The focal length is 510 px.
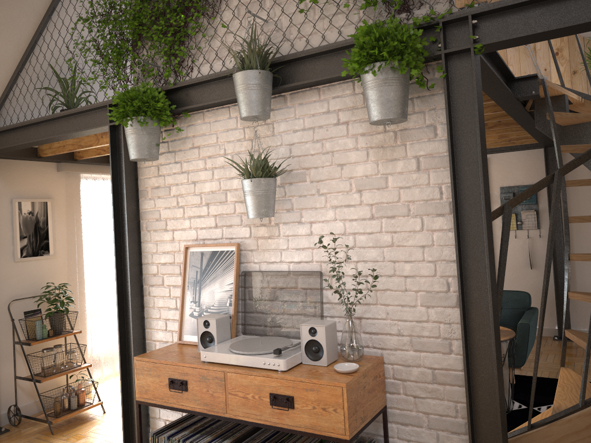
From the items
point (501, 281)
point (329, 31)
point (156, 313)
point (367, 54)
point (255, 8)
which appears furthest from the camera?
point (156, 313)

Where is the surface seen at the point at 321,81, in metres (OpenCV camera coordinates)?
(0.13, -0.61, 2.62)

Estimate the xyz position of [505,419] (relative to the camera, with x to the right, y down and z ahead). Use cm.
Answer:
(91, 96, 223)

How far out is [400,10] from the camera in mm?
2455

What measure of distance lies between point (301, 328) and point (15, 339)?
3437 millimetres

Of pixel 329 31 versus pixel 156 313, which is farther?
pixel 156 313

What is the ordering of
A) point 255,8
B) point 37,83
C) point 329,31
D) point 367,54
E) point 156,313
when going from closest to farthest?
point 367,54, point 329,31, point 255,8, point 156,313, point 37,83

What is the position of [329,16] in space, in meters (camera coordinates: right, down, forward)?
(0.18, -0.96, 2.67)

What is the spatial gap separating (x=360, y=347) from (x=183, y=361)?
91 centimetres

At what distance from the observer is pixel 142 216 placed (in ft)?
11.1

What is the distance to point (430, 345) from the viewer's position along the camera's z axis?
239 centimetres

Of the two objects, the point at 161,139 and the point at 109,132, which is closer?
the point at 161,139

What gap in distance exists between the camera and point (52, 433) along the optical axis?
4.20 metres

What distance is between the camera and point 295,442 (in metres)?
2.53

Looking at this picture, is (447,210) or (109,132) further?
(109,132)

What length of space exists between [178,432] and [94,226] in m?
3.24

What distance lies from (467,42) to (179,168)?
6.02 feet

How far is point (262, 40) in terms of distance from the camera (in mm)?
2884

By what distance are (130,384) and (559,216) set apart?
5296mm

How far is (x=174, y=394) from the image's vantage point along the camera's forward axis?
2.61 m

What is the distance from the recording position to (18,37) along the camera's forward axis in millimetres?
3871

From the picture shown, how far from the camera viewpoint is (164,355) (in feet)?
9.04

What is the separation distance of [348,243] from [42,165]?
3.66 meters
